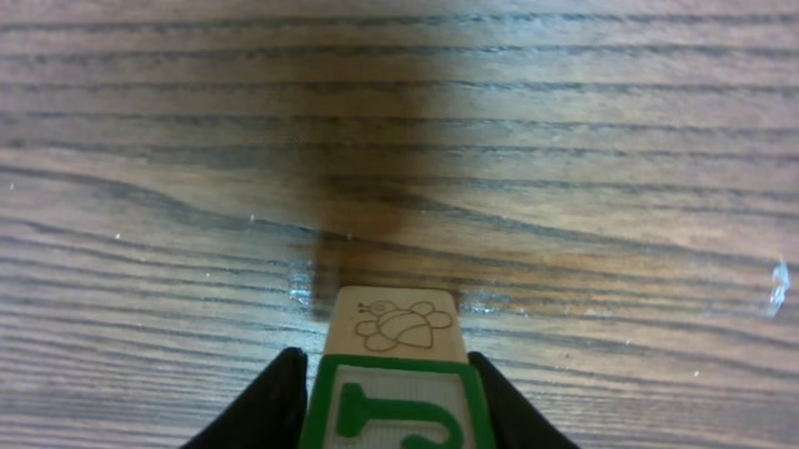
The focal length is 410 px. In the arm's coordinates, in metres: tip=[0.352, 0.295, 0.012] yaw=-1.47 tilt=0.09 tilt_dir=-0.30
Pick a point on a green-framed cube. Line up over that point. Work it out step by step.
Green-framed cube: at (393, 418)
Spot straight below the gripper: (393, 329)
Error right in the picture ≈ -0.001 m
Error up in the picture ≈ 0.012 m (as if seen from straight overhead; perspective puts the point's pixel below the landing spot)
Picture right, in the arm's axes = (cos(yaw), sin(yaw)) = (cos(-1.47), sin(-1.47)) = (0.101, -0.995)
Picture up, in the arm's axes = (-sin(yaw), cos(yaw)) = (0.995, 0.101)
Move = error right × picture right + error up × picture up = -0.001 × (0.101, -0.995) + 0.012 × (0.995, 0.101) = (0.012, 0.002) m
New position = tip + move = (0.352, 0.295) + (0.012, 0.002) = (0.364, 0.297) m
Distance to move = √(0.012² + 0.002²) = 0.012 m
Lined up already (within 0.02 m)? 0.012 < 0.02, so yes
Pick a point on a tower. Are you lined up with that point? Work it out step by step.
Tower: at (398, 321)
Spot straight below the gripper: (393, 329)
Error right in the picture ≈ 0.001 m
Error up in the picture ≈ 0.013 m
Picture right, in the arm's axes = (cos(yaw), sin(yaw)) = (cos(-1.47), sin(-1.47)) = (0.101, -0.995)
Picture up, in the arm's axes = (-sin(yaw), cos(yaw)) = (0.995, 0.101)
Move = error right × picture right + error up × picture up = 0.001 × (0.101, -0.995) + 0.013 × (0.995, 0.101) = (0.013, 0.000) m
New position = tip + move = (0.352, 0.295) + (0.013, 0.000) = (0.365, 0.295) m
Distance to move = √(0.013² + 0.000²) = 0.013 m
Lined up (within 0.02 m)? 0.013 < 0.02, so yes
